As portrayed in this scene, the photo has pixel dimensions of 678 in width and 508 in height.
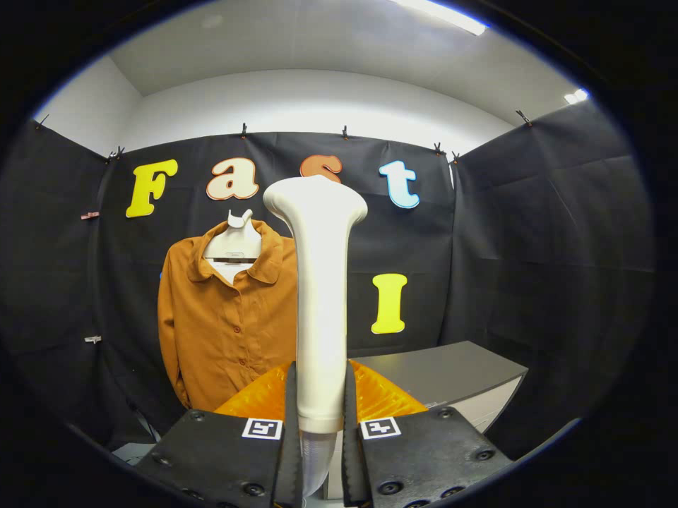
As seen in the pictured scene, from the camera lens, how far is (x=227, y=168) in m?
0.904

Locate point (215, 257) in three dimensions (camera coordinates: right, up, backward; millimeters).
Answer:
(-298, -8, -505)

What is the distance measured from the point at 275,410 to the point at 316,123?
4.288 feet

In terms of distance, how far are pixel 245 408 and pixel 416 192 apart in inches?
46.38

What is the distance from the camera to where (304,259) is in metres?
0.132

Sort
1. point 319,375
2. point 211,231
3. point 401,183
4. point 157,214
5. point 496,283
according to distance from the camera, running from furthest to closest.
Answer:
point 401,183 → point 496,283 → point 157,214 → point 211,231 → point 319,375

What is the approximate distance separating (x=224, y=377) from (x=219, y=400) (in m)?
0.091

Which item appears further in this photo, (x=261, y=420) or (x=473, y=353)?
(x=473, y=353)

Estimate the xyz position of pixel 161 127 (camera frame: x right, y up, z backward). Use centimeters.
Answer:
(-102.8, 89.6, -84.8)

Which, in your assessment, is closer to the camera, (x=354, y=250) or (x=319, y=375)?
(x=319, y=375)

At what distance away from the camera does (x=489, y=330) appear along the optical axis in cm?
88.8

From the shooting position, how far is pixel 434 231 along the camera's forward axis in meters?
1.094

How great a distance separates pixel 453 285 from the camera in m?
1.096

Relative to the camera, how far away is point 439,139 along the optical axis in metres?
1.193

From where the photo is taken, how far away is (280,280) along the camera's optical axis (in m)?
0.515

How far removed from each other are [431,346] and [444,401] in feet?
2.644

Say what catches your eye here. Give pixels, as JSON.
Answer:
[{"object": "black cloth wall", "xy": [537, 233]}]

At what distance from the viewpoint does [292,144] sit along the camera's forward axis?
3.221 ft
